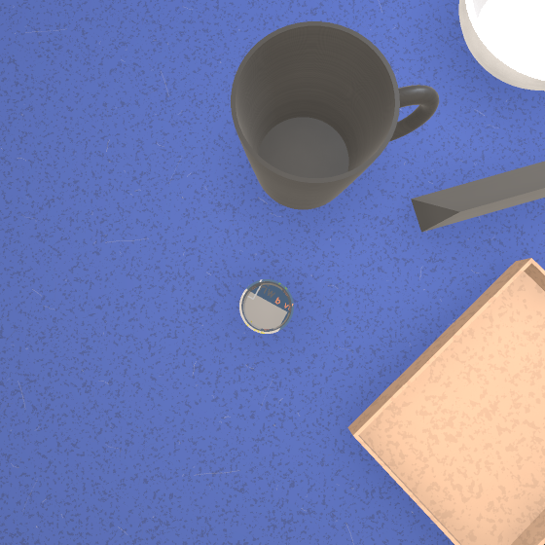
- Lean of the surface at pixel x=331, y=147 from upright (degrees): 90
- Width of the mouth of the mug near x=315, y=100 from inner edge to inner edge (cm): 7.9
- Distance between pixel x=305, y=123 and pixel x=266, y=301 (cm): 12.8
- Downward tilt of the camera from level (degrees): 85
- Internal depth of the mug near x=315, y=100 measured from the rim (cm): 8.2
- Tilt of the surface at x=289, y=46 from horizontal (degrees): 85
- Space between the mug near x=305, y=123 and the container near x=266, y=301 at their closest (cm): 5.1
